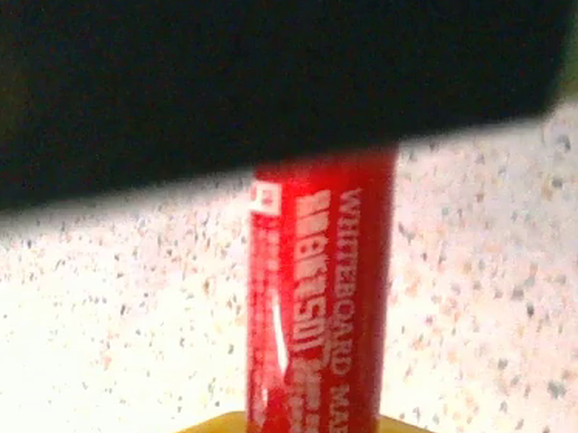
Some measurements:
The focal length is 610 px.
As the crow flies, the spot at 59,310 to the red pen at pixel 320,323 is 10 inches.
Of the two, the red pen at pixel 320,323 and the spot at 203,388, the one nearest the camera is the red pen at pixel 320,323.
Measured from the camera, the closer of the spot at 17,323 and the spot at 288,402 is the spot at 288,402.
The range from the camera to the spot at 207,228 is 9 inches.
Taking depth into account, the spot at 207,228 and the spot at 17,323 are 5 inches apart.
Checking the spot at 475,209 against the spot at 119,265, the one with less depth is the spot at 475,209.
The distance between the lens and the spot at 59,310 is 11 inches.
